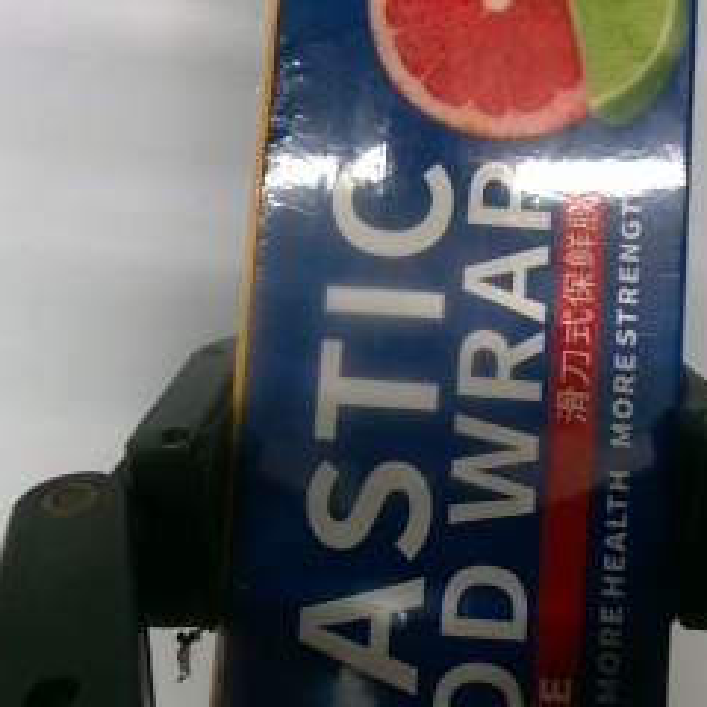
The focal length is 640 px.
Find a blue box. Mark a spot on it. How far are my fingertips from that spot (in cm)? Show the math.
Where the fingertips would meet: at (411, 390), depth ≈ 11.2 cm
Blue box: at (461, 337), depth ≈ 7.8 cm
Forward = object depth − fingertip depth = 7.8 − 11.2 = -3.4 cm
Right of the fingertips ≈ 0.3 cm
Down from the fingertips ≈ -0.8 cm
Total distance = √(forward² + right² + down²) = √((-3.4)² + 0.3² + (-0.8)²) = 3.5 cm
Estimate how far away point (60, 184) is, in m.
0.135
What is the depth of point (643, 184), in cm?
7.8
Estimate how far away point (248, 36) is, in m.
0.138
